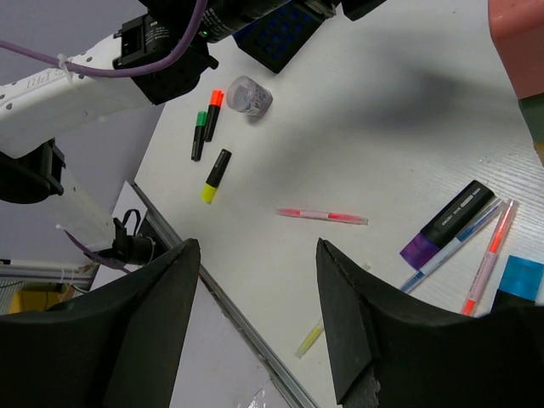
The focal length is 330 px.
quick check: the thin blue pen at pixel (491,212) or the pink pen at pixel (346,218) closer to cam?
Looking at the thin blue pen at pixel (491,212) and the pink pen at pixel (346,218), the camera sits closer to the thin blue pen.
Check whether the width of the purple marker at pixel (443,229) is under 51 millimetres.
yes
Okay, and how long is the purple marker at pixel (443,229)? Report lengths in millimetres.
At full length, the purple marker at pixel (443,229) measures close to 104 millimetres.
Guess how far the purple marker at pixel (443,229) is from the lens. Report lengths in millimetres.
The picture puts the purple marker at pixel (443,229) at a depth of 329 millimetres.
